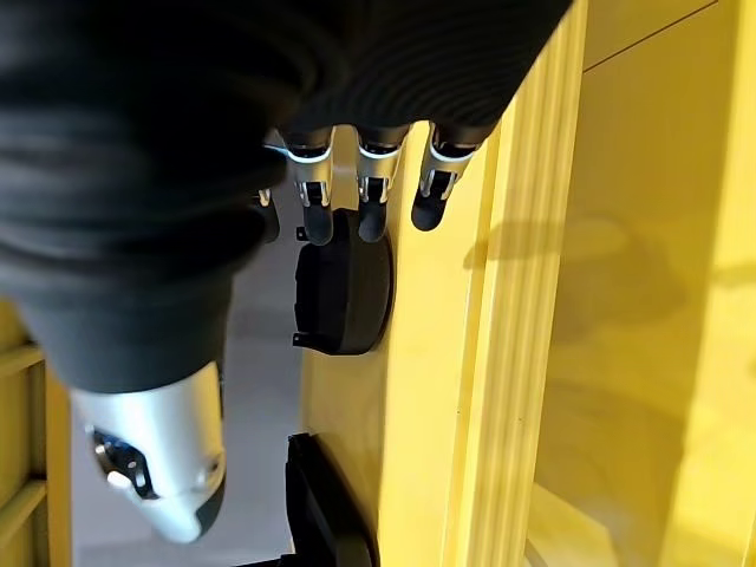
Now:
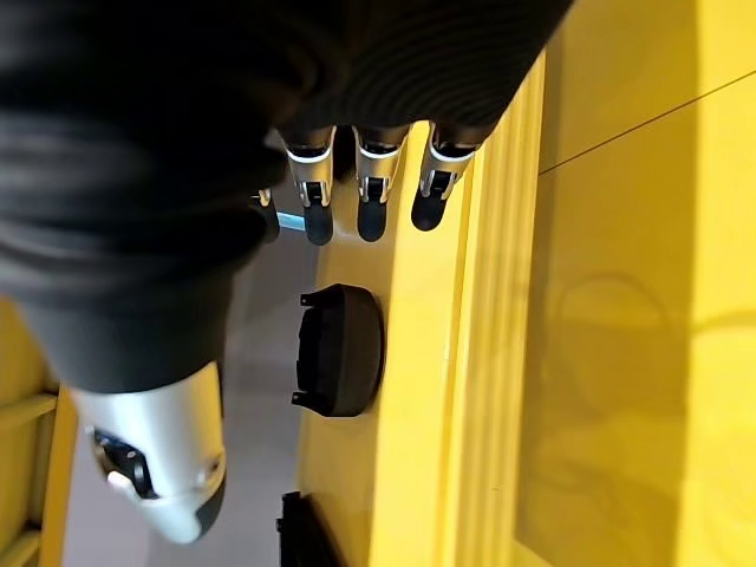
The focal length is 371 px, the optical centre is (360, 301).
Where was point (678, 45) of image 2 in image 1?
out of view
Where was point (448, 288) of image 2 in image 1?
[475, 200]
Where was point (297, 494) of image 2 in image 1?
[305, 435]
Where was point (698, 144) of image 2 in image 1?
[742, 43]
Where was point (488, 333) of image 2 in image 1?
[524, 251]
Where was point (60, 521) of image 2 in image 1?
[66, 469]
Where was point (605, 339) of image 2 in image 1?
[623, 269]
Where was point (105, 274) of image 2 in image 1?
on the gripper
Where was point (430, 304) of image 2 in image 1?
[451, 222]
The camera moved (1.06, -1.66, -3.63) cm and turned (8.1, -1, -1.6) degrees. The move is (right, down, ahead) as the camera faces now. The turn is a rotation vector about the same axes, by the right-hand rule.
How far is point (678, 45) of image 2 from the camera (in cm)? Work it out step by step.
Match in image 1: out of view, so can't triangulate
Depth by eye ~ 44.5 cm
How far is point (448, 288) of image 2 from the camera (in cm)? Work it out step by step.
Match in image 1: (475, 200)
Lens distortion: small
With the camera's turn undone = (475, 200) rotated by (-8.1, 1, 1.6) degrees = (481, 257)
Disparity in x = 481 - 448 = 33 px
Pixels from centre = 481 - 360 = 121 px
Depth = (focal length * move right - pixels from centre * move ahead) / disparity = (371 * 1.06 - 121 * (-3.63)) / 33 = (393.26 - (-439.23)) / 33 = 832.49 / 33 = 25.2 cm
